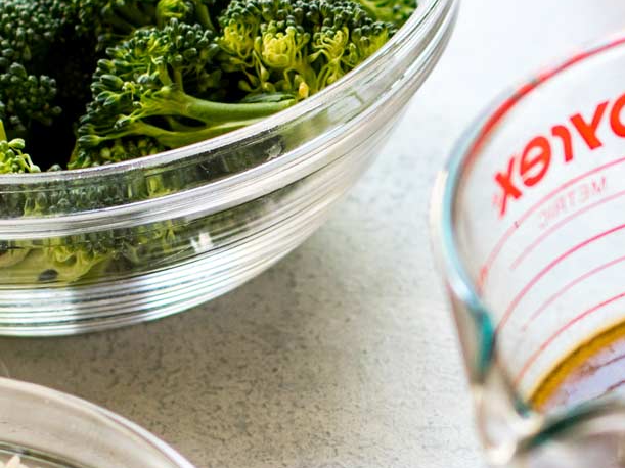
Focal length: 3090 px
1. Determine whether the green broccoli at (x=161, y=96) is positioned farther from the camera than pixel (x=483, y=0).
Nope.
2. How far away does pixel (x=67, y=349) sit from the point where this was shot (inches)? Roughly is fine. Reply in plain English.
I'd estimate 25 inches.
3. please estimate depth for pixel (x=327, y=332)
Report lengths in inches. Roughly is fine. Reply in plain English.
About 26 inches.
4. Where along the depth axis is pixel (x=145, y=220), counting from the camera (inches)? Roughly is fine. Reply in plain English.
Looks like 24 inches.
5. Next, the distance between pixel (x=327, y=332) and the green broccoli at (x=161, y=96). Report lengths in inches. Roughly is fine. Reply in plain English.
Around 3 inches.
